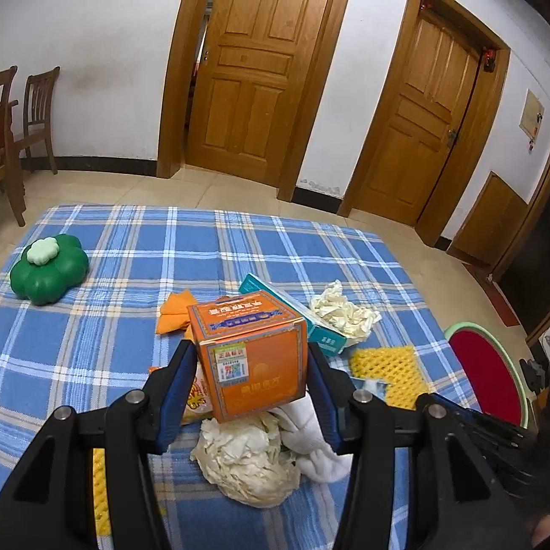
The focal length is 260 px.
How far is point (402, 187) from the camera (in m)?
1.82
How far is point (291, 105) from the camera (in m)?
1.48
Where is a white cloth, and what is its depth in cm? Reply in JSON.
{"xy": [311, 444], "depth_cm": 12.9}
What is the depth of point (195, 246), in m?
0.30
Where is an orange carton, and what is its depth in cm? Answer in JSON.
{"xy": [251, 356], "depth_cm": 10.0}
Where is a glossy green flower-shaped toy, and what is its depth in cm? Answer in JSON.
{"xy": [48, 271], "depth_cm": 19.6}
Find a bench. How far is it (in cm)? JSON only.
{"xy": [95, 339], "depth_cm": 18.9}
